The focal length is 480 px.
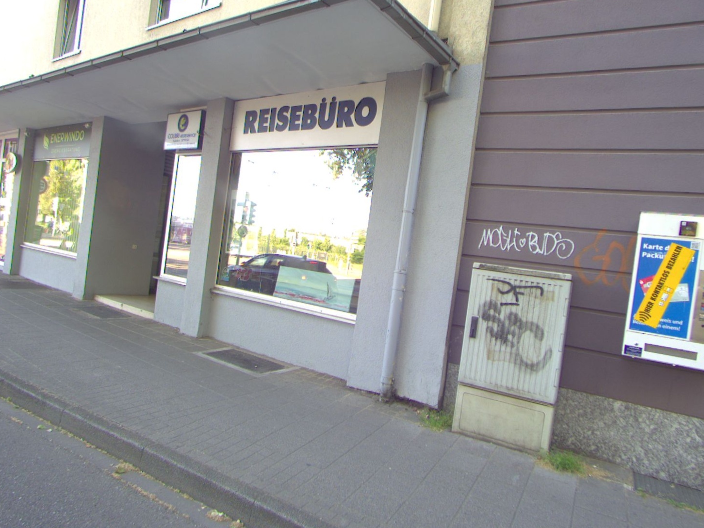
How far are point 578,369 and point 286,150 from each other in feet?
13.1

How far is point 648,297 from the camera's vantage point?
3441mm

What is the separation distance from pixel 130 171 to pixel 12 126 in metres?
3.89

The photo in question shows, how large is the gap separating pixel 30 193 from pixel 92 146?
334cm

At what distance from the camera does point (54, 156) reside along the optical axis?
32.7 feet

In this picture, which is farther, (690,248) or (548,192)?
(548,192)

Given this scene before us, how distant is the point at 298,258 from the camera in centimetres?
1054

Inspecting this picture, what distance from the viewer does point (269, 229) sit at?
8970 mm

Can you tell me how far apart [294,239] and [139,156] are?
11.2 feet

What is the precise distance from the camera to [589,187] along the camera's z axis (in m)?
3.91

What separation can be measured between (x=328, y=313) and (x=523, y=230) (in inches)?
88.9

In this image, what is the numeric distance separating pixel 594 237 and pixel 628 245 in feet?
0.82

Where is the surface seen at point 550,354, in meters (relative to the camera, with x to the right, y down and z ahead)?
(1.52, 0.67, 3.66)

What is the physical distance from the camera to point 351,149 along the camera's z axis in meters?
5.33

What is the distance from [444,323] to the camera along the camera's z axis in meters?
4.33

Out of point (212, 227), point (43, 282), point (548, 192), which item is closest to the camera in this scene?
point (548, 192)

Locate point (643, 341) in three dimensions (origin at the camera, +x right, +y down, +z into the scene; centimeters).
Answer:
(210, 54, 344)

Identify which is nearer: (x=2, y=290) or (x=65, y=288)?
(x=2, y=290)

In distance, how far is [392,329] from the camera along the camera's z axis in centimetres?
449

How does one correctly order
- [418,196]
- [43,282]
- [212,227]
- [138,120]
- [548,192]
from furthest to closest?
[43,282], [138,120], [212,227], [418,196], [548,192]

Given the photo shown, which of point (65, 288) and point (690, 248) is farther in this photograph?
point (65, 288)

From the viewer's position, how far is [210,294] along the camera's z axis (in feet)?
21.4

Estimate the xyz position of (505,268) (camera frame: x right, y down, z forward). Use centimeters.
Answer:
(135, 3, 418)
